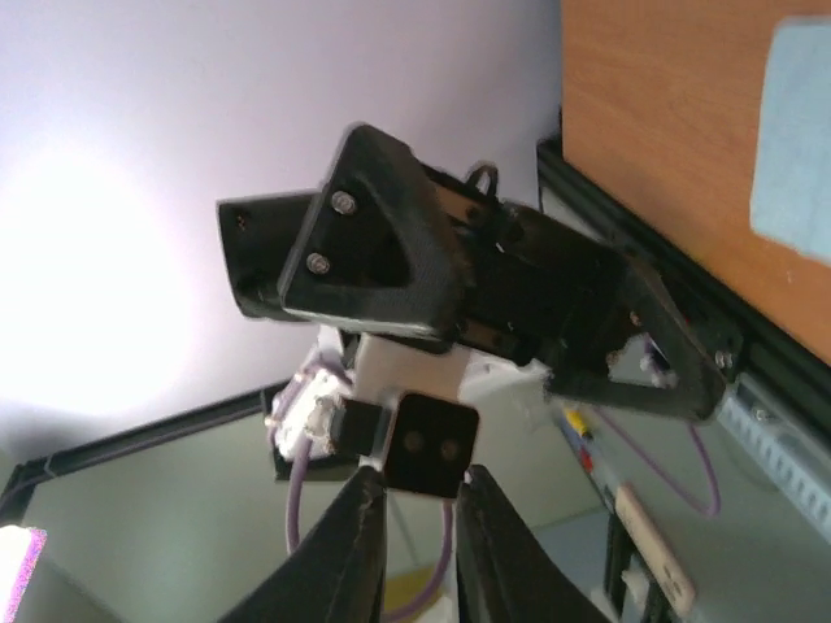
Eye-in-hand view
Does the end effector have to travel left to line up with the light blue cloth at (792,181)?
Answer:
no
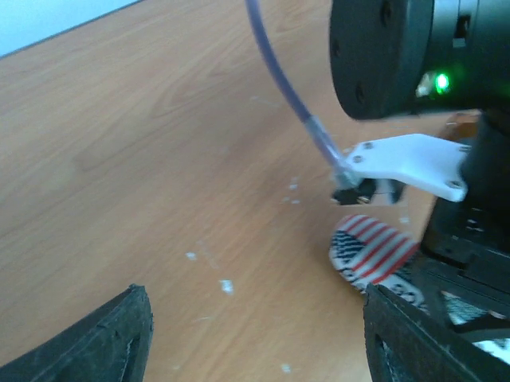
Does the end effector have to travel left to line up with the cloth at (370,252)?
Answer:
no
